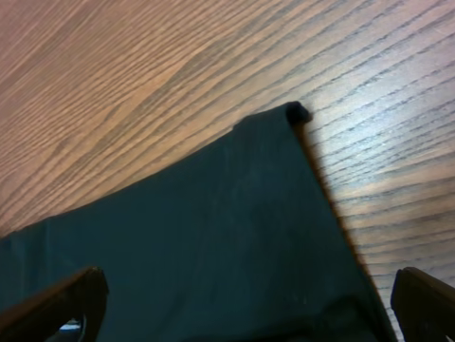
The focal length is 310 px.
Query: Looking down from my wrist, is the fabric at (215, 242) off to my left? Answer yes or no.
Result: Yes.
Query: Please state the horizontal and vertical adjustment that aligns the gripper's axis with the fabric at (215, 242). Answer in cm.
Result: Shift 2.4 cm to the left and 6.6 cm down.
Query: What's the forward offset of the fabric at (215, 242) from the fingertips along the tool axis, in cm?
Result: The fabric at (215, 242) is 10.4 cm ahead.
